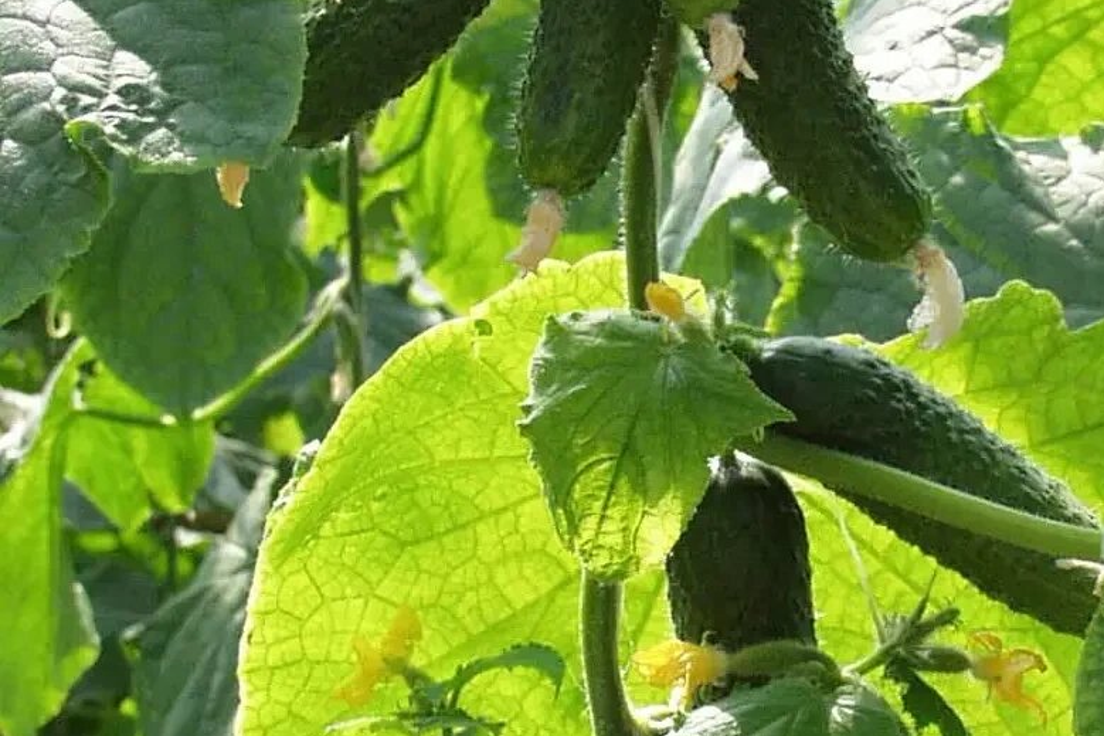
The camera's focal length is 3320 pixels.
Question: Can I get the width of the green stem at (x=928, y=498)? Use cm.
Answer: Roughly 0.7 cm

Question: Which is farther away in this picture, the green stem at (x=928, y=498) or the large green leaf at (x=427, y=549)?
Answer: The large green leaf

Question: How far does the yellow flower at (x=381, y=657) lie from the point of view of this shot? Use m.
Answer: Roughly 0.742 m

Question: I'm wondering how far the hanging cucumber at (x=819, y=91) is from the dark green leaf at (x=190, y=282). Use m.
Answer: Roughly 0.468 m

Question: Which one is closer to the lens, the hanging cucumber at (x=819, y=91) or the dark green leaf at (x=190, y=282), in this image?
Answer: The hanging cucumber

